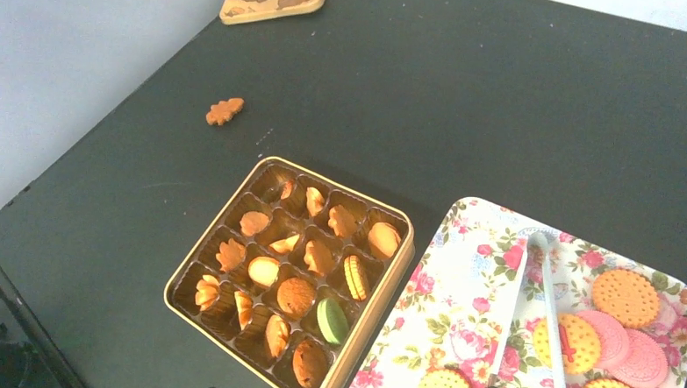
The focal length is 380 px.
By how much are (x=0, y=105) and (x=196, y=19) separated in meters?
0.334

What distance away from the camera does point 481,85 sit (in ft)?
1.541

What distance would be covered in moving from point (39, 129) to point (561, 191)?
2.387 ft

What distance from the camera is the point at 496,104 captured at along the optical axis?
451mm

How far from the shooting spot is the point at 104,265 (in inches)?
17.79

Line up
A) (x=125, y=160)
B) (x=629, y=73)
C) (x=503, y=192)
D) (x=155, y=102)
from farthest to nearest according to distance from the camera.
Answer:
(x=155, y=102) → (x=125, y=160) → (x=629, y=73) → (x=503, y=192)

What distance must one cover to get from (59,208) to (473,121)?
554 millimetres

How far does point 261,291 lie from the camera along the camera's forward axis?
14.73 inches

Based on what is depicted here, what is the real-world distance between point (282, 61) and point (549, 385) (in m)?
0.509

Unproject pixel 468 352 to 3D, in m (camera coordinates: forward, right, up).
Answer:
(0.326, 0.109, -0.138)

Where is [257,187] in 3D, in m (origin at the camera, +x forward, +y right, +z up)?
(0.411, -0.093, 0.007)

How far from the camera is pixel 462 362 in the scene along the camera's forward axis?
323 millimetres

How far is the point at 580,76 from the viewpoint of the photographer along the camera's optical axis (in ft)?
1.465

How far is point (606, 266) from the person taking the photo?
1.100ft

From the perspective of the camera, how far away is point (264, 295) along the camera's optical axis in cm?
33.9

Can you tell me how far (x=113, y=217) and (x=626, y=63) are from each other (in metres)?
0.656

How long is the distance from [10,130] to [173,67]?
25.1 cm

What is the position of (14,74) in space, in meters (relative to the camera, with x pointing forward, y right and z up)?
(0.531, -0.462, 0.169)

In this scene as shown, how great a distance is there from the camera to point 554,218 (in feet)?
1.216

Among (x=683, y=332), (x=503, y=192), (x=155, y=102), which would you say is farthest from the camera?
(x=155, y=102)

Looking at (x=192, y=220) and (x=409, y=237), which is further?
(x=192, y=220)

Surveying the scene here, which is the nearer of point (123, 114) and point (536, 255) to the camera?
point (536, 255)

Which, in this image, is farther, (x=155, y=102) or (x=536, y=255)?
(x=155, y=102)
